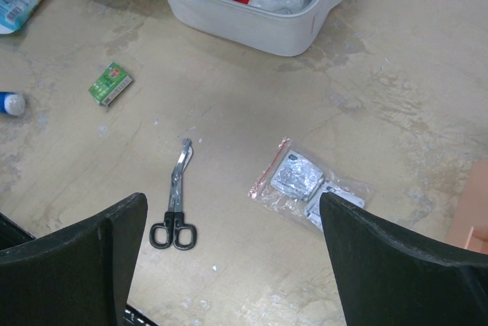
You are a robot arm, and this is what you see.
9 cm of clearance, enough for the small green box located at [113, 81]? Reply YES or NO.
YES

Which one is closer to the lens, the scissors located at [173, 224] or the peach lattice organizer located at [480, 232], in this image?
The peach lattice organizer

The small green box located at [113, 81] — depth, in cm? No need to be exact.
42 cm

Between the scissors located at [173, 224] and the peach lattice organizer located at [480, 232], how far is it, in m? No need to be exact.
0.33 m

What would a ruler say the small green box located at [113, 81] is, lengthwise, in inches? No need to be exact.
2 in

